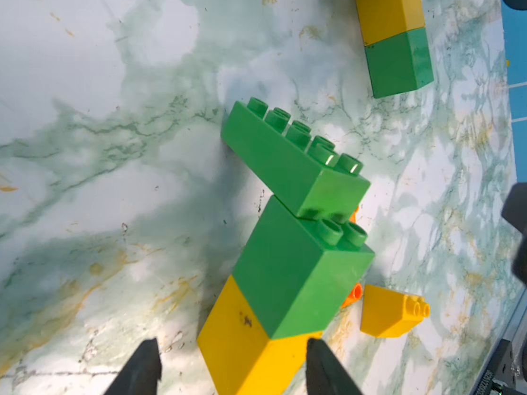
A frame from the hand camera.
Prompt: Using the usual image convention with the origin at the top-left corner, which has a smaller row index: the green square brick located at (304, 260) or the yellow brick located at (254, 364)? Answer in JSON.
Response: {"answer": "the green square brick"}

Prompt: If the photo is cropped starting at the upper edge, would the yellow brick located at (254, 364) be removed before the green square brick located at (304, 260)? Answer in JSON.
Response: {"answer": "no"}

